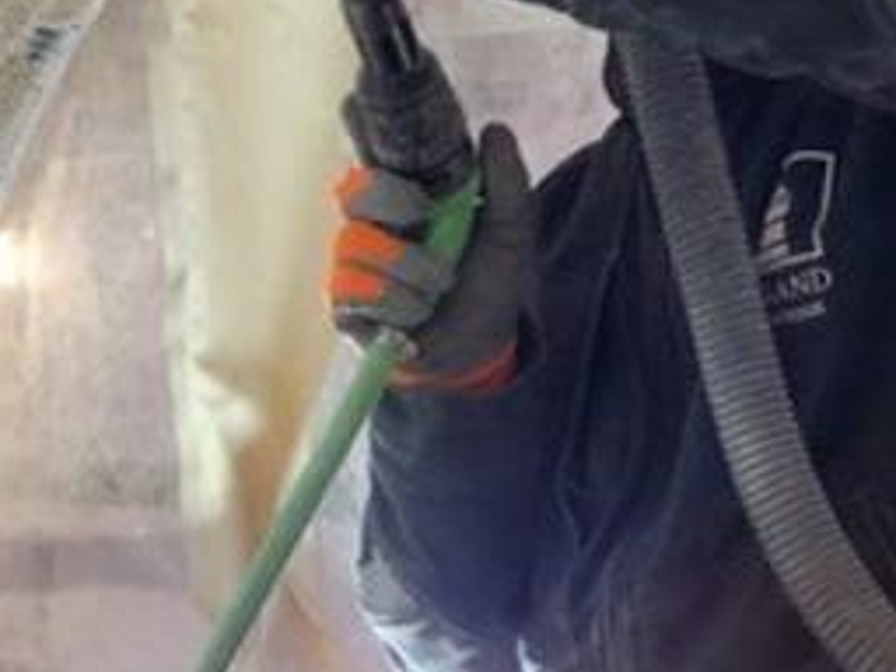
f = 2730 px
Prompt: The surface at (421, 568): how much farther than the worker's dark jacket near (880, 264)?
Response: About 0.9 feet.

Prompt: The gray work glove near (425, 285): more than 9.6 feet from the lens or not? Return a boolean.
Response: False

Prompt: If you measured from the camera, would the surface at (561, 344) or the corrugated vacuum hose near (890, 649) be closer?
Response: The corrugated vacuum hose near (890, 649).

